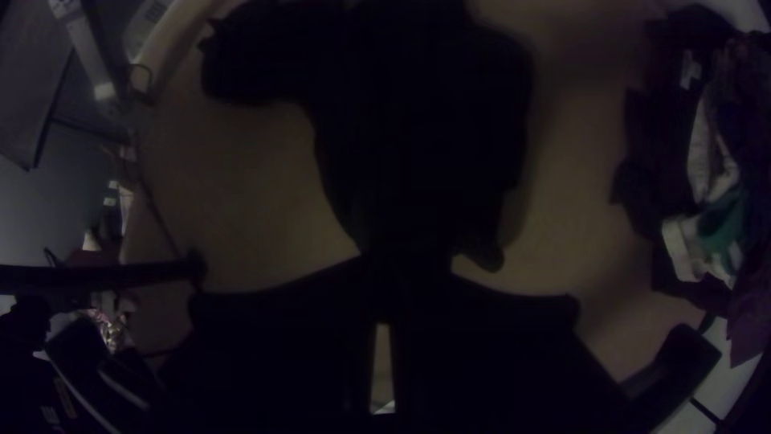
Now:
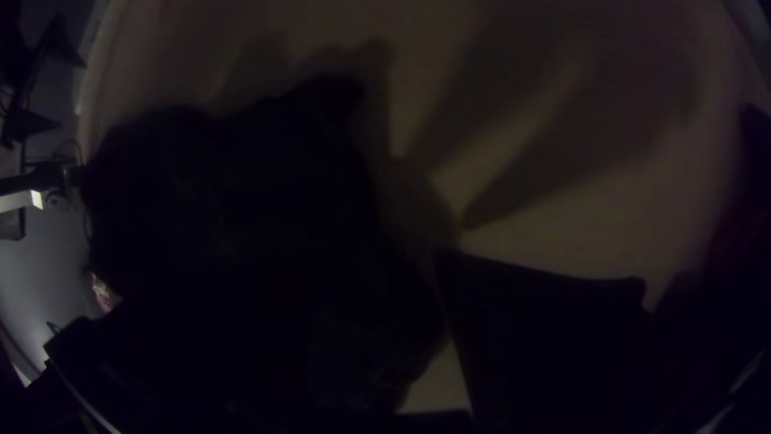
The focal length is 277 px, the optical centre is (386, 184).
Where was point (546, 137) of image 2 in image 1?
[537, 23]
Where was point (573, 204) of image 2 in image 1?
[556, 45]
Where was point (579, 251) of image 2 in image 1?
[566, 63]
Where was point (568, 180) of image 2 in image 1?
[550, 37]
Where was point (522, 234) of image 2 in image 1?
[538, 54]
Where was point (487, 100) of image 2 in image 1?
[512, 11]
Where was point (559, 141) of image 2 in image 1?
[543, 25]
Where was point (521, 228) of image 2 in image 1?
[537, 52]
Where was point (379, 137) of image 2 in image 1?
[472, 20]
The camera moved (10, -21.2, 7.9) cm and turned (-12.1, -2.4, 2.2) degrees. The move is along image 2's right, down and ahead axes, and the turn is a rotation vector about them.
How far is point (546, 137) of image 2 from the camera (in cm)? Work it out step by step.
In image 1: (537, 23)
Lens distortion: too large to triangulate
Depth ≈ 10.8 cm
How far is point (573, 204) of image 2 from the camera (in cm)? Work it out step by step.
In image 1: (556, 45)
Lens distortion: too large to triangulate
Depth ≈ 10.6 cm
